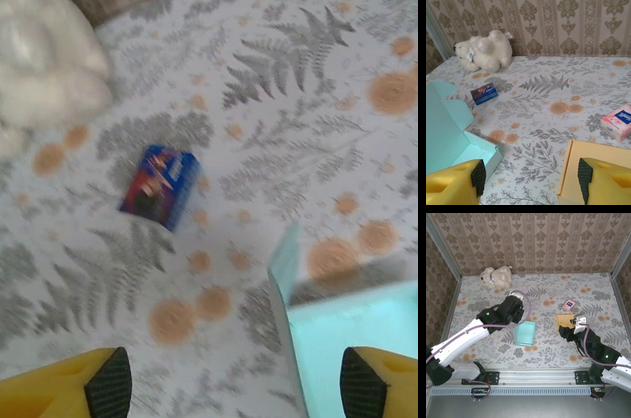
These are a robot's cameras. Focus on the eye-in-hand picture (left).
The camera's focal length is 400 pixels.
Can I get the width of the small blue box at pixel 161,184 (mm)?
That'd be about 54 mm.
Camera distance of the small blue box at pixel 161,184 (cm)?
I'd say 36.3 cm.
